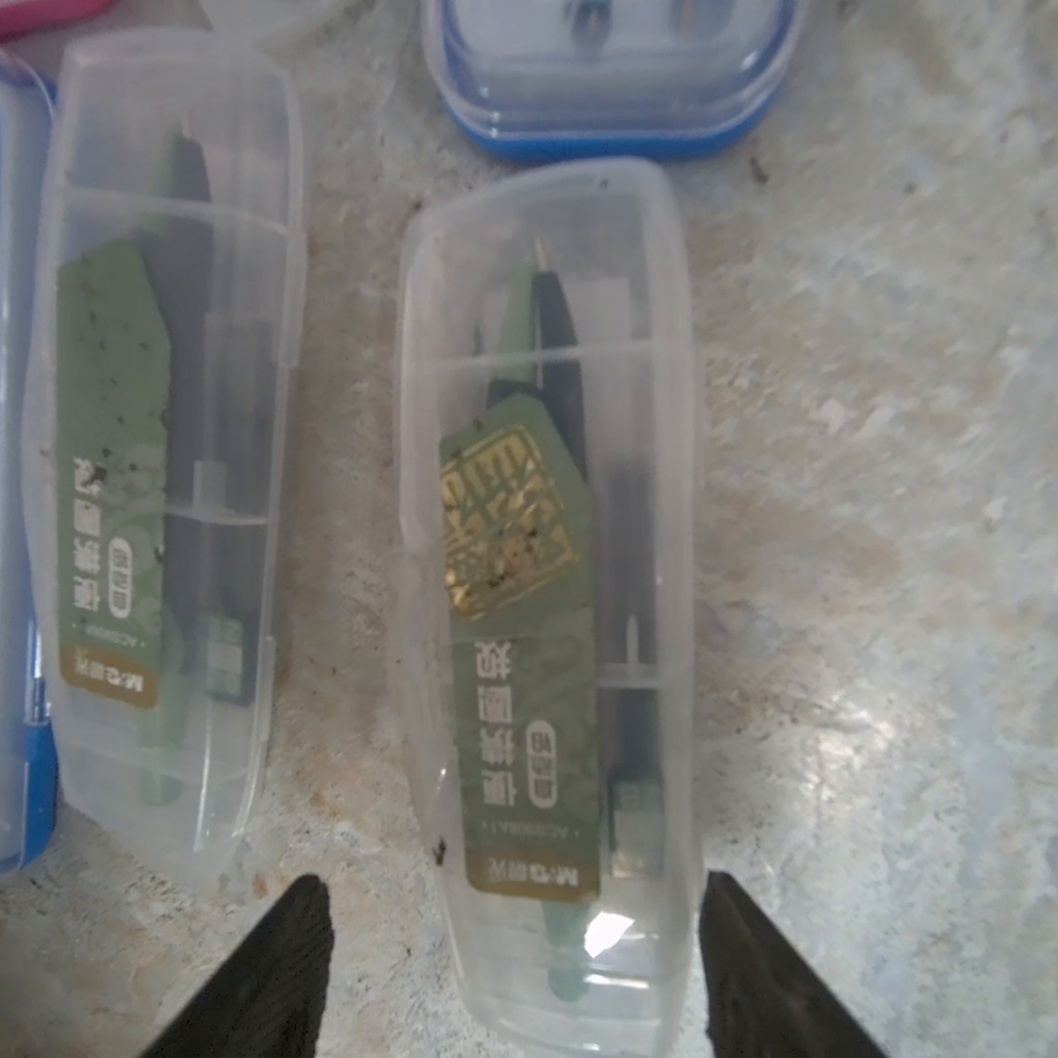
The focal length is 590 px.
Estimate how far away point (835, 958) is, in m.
0.107
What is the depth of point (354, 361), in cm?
10.9
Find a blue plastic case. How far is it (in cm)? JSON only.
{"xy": [563, 78], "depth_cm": 8.1}
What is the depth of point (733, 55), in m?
0.077
